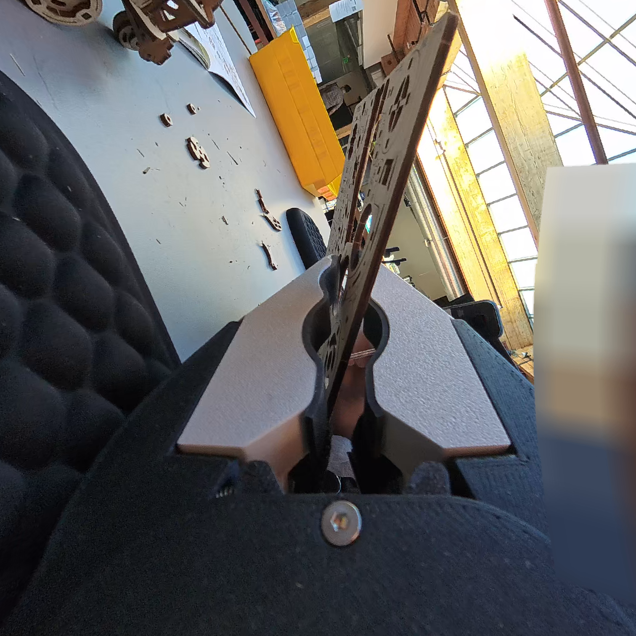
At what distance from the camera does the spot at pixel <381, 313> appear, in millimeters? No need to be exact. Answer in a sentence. The camera sees the spot at pixel <381, 313> at a depth of 98 millimeters.
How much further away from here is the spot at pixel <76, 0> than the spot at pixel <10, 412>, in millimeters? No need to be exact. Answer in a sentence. Taking the spot at pixel <10, 412> as the reference, the spot at pixel <76, 0> is farther away by 69 millimeters.
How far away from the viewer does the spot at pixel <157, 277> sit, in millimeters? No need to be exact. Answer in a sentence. Along the camera's viewing axis, the spot at pixel <157, 277> is 154 millimeters out.
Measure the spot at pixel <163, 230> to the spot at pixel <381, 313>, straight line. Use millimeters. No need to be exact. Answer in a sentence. The vector from the spot at pixel <163, 230> to the spot at pixel <381, 313> has a length of 124 millimeters.
